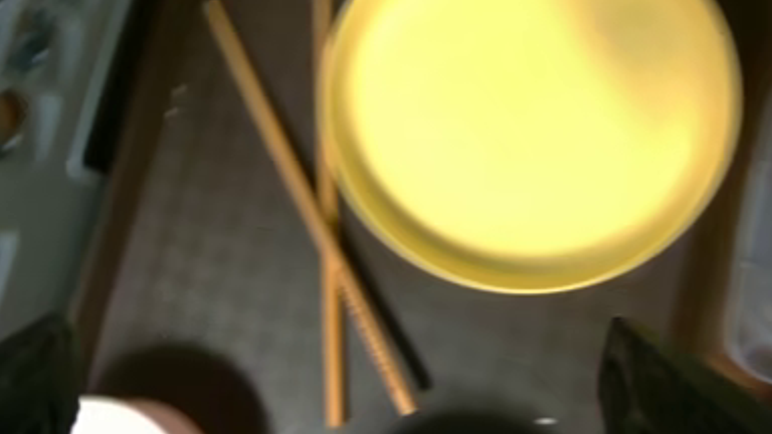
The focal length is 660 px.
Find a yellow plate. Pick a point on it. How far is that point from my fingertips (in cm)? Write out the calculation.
Where the fingertips would meet: at (330, 373), depth ≈ 9.5 cm
Yellow plate: at (531, 75), depth ≈ 32.1 cm
Forward = object depth − fingertip depth = 32.1 − 9.5 = 22.6 cm
Right of the fingertips ≈ 9.8 cm
Down from the fingertips ≈ -6.4 cm
Distance = √(forward² + right² + down²) = √(22.6² + 9.8² + (-6.4)²) = 25.5 cm
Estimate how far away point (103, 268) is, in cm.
36.0
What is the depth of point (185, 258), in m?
0.351
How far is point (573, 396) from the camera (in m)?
0.295
